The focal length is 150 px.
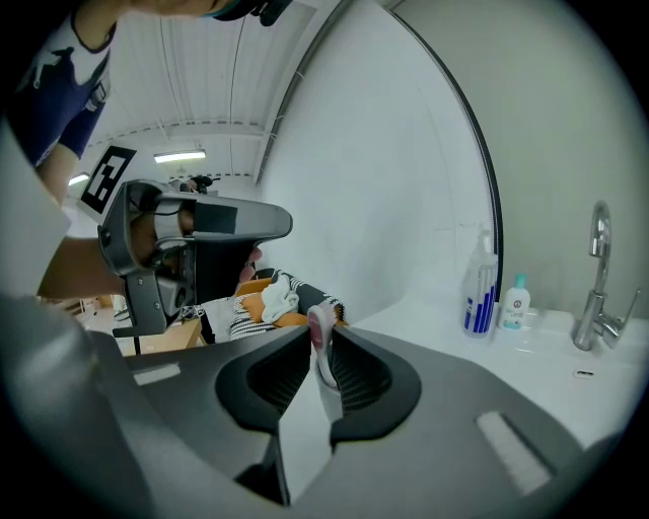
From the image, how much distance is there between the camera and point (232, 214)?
0.10 m

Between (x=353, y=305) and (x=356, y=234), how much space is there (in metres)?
0.37

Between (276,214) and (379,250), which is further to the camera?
(379,250)

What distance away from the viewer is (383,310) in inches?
23.58

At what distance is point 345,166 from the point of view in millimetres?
712

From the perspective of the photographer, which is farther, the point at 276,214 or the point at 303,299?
the point at 303,299

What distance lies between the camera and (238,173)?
341.7 centimetres

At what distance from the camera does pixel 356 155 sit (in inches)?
24.80

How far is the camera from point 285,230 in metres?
0.13

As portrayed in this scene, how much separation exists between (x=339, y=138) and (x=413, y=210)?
60.7 centimetres

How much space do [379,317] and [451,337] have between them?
0.30 meters

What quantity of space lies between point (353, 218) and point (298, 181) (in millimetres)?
849

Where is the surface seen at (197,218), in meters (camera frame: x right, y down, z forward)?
(-0.090, -0.027, 0.088)

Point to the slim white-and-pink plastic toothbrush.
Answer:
[322,356]

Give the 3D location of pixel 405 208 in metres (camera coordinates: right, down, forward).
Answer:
(0.269, -0.161, 0.468)

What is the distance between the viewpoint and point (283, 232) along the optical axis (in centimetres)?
13.1

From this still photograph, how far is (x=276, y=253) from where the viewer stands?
2.52 metres

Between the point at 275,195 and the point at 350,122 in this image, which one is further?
the point at 275,195
